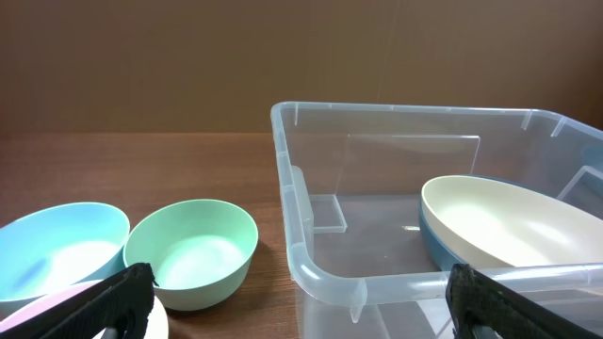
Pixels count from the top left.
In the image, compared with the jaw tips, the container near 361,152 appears higher.
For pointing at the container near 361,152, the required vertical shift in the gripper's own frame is down.
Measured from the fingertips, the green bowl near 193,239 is 27.5 centimeters away.
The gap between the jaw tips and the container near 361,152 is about 32.1 centimeters.
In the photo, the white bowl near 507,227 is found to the right of the gripper.
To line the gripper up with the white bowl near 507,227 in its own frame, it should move 24.2 centimeters right and 14.6 centimeters down.
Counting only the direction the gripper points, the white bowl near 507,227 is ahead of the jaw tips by 22.2 centimeters.
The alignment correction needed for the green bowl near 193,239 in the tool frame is 12.1 centimeters left and 14.6 centimeters down.
